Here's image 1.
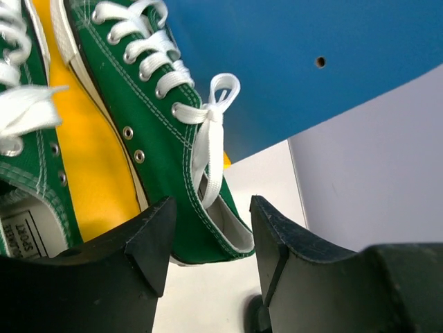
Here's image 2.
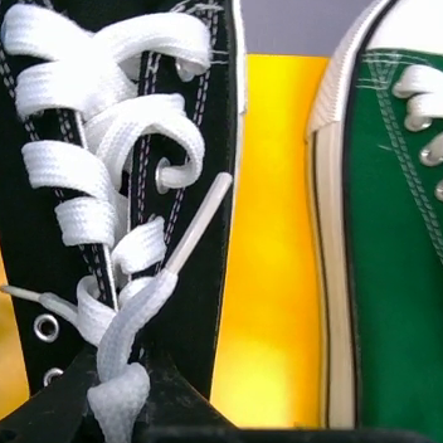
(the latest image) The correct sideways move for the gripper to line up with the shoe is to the right.
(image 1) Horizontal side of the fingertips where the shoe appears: left
